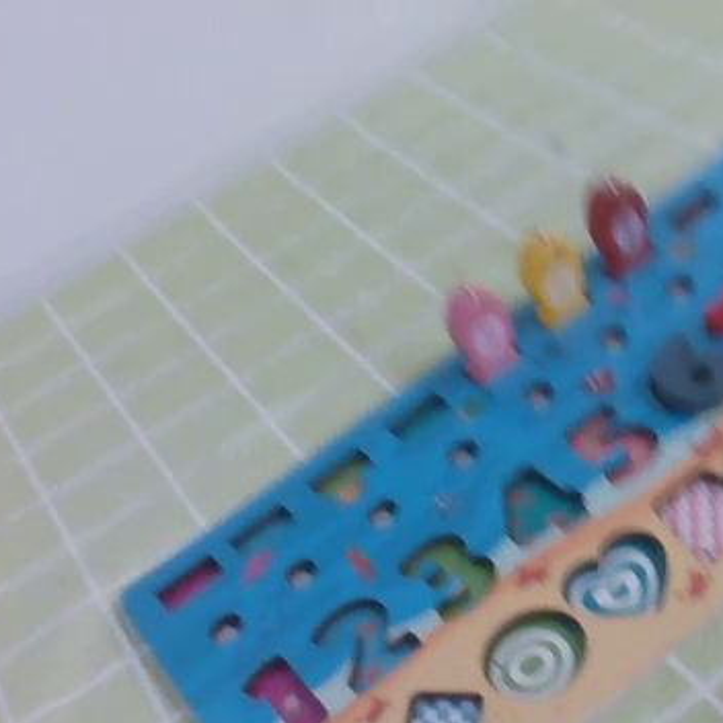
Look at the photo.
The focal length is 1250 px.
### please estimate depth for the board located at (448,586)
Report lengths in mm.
Approx. 431mm

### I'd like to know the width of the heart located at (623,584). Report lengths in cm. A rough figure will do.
Approx. 3cm

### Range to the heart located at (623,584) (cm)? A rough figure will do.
Approx. 41cm

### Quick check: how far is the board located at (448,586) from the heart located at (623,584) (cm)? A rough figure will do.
Approx. 6cm

